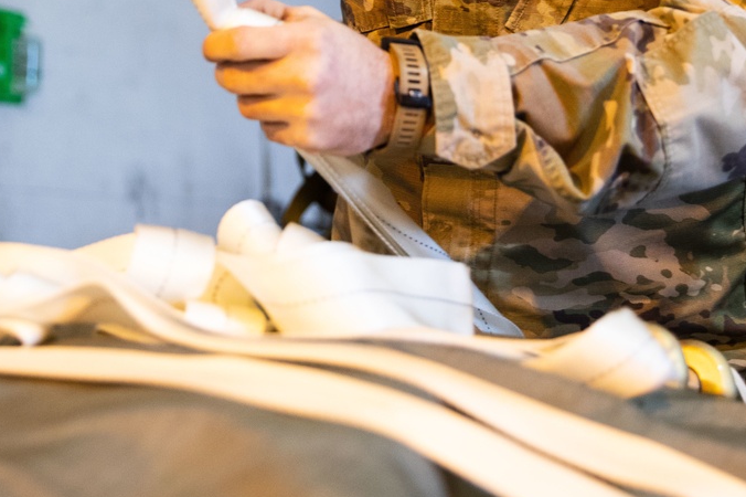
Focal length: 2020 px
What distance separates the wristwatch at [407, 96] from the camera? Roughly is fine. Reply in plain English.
From where the picture was taken, the wristwatch at [407, 96] is about 148 centimetres away.

